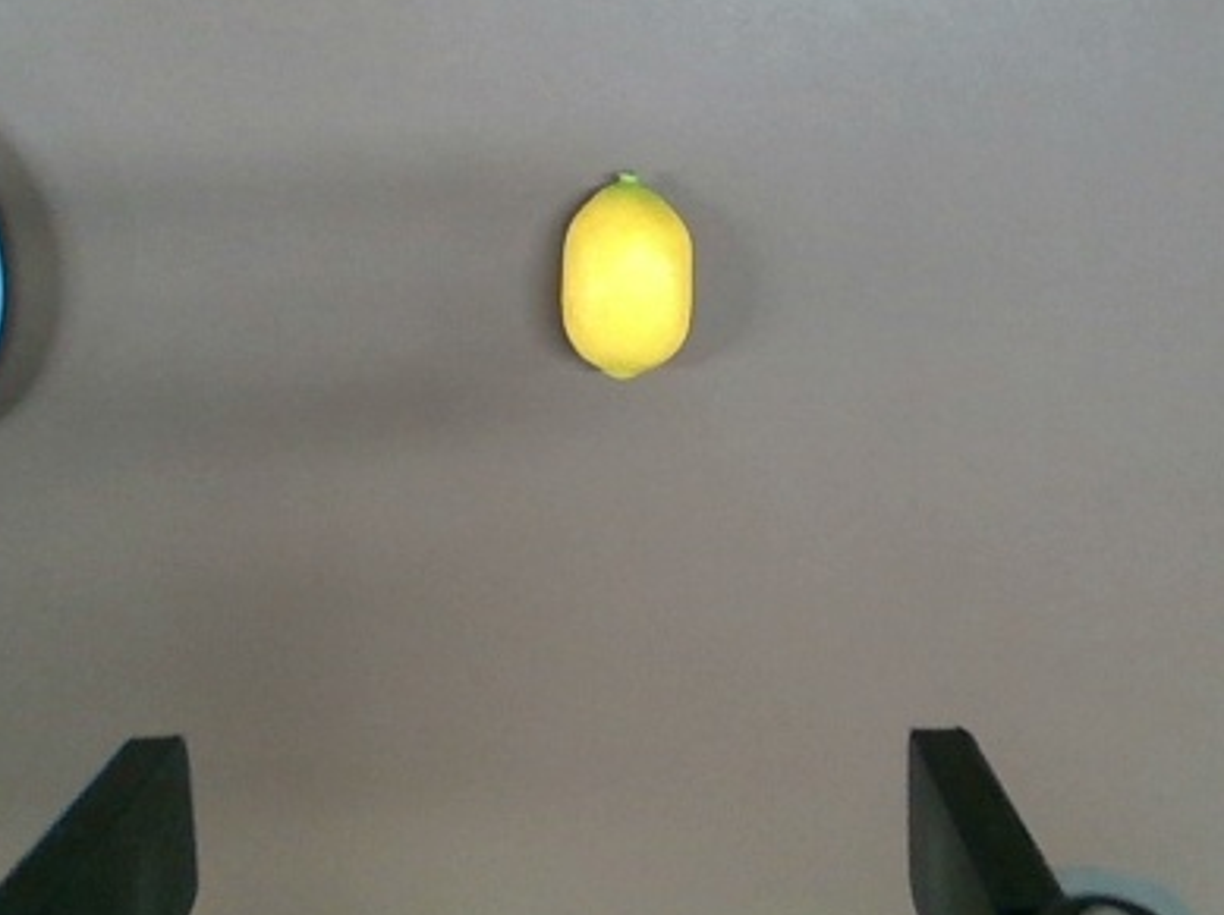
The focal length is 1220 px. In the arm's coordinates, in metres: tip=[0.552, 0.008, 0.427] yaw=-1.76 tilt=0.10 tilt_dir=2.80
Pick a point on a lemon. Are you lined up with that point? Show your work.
Lemon: pixel (630, 256)
Going straight down, the gripper lands at: (613, 261)
Gap right in the image ≈ 0.008 m
Gap up in the image ≈ 0.002 m
Image right, in the arm's axes = (cos(yaw), sin(yaw)) = (cos(-1.76), sin(-1.76)) = (-0.188, -0.982)
Image up, in the arm's axes = (-sin(yaw), cos(yaw)) = (0.982, -0.188)
Move = gap right × image right + gap up × image up = 0.008 × (-0.188, -0.982) + 0.002 × (0.982, -0.188) = (0.000, -0.008) m
Target = tip + move = (0.552, 0.008) + (0.000, -0.008) = (0.552, 0.000) m
Length of the move = √(0.000² + (-0.008)²) = 0.008 m
Lined up (within 0.02 m)? 0.008 < 0.02, so yes
